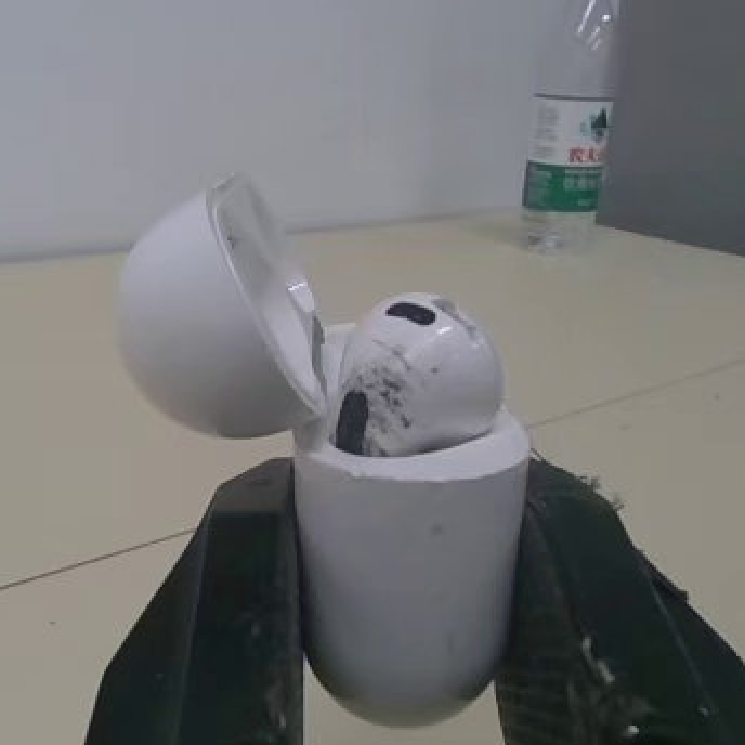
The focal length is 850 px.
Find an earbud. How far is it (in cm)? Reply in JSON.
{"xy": [419, 369], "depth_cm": 7.1}
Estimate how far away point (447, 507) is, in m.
0.069
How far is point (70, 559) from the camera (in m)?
0.275
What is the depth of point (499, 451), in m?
0.072
